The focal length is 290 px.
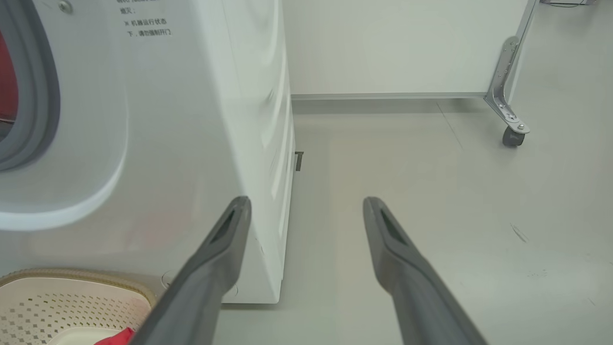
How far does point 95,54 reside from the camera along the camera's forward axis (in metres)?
0.195

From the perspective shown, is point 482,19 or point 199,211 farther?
point 482,19

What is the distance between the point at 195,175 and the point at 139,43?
11.2 centimetres

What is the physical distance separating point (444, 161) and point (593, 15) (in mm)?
1836

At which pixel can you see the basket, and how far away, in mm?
[38, 279], 352 mm

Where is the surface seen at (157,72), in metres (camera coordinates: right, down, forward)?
(-0.099, -0.067, 0.187)

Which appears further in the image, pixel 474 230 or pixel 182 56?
pixel 474 230

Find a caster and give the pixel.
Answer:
(511, 136)

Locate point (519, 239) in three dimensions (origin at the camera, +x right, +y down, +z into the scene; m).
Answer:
(0.393, 0.123, 0.537)

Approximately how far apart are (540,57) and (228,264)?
156.0 centimetres

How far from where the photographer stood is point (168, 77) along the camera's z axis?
0.190m

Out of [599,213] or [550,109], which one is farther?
[550,109]

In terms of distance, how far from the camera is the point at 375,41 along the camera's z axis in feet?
2.447

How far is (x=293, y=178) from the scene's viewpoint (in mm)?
686

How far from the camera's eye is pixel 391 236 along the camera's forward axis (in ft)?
0.279

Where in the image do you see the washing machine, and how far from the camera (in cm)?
(185, 114), 20.9 cm

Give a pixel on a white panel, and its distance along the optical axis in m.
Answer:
[401,26], 0.717 m

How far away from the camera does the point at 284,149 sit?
533 millimetres

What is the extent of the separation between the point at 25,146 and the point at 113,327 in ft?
0.960

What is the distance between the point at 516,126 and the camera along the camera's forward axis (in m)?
0.728

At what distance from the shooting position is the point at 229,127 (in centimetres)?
22.1
